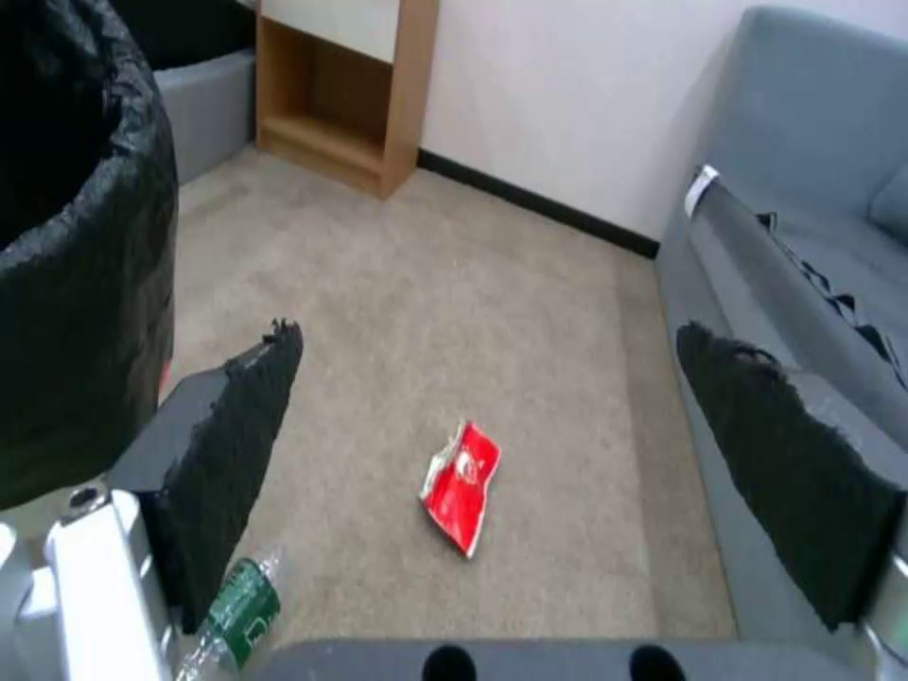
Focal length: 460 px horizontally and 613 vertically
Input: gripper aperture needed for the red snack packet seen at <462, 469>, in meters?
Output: 0.088 meters
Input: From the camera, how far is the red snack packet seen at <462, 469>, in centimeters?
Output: 62.7 centimeters
